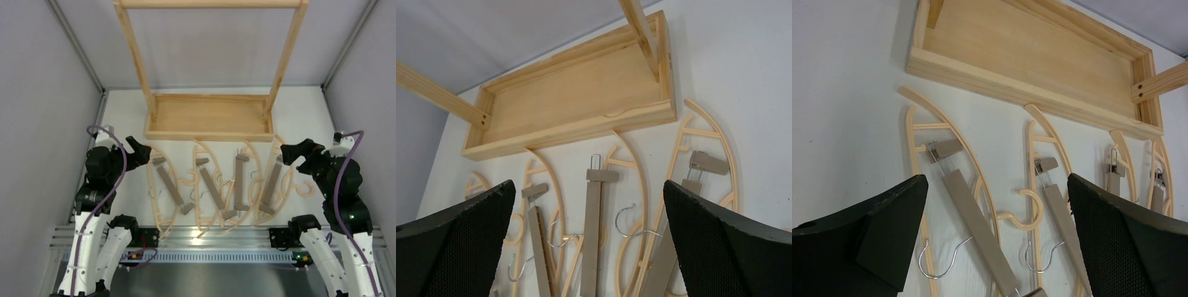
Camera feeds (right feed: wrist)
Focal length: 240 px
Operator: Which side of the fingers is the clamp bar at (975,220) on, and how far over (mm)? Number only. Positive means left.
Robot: 27
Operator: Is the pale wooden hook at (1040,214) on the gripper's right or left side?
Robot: right
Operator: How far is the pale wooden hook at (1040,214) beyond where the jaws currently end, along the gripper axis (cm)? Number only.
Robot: 9.7
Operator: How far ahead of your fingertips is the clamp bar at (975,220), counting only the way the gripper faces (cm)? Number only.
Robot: 6.0
